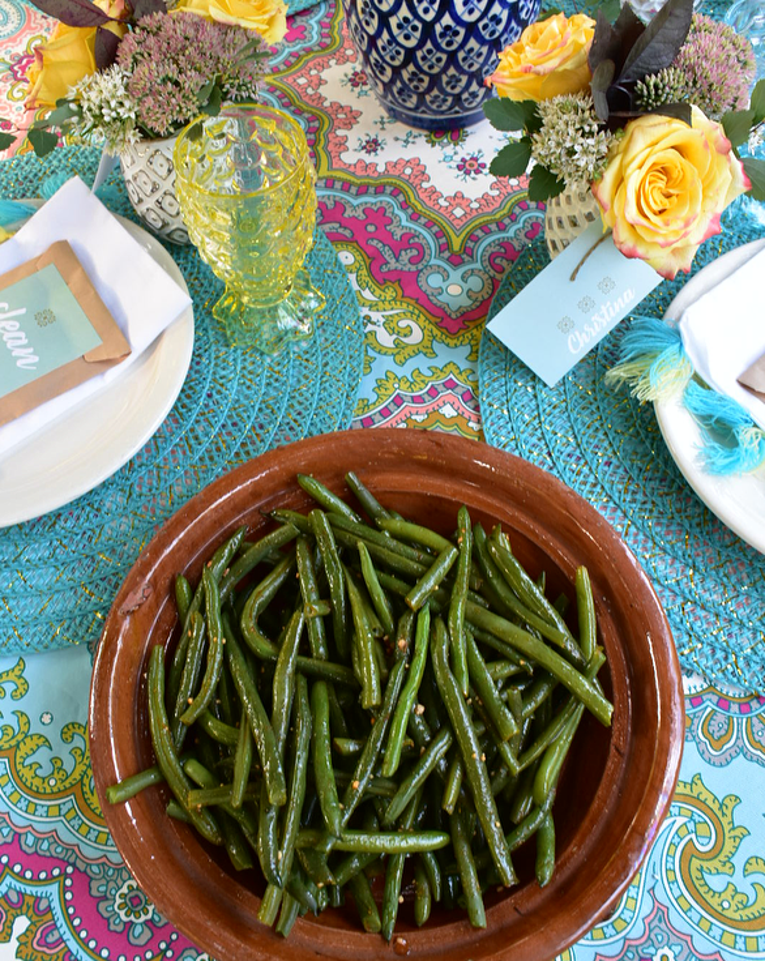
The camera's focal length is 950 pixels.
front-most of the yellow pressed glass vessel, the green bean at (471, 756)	the green bean
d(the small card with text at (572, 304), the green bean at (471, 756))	0.247m
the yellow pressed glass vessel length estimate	0.136m
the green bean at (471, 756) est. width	0.007m
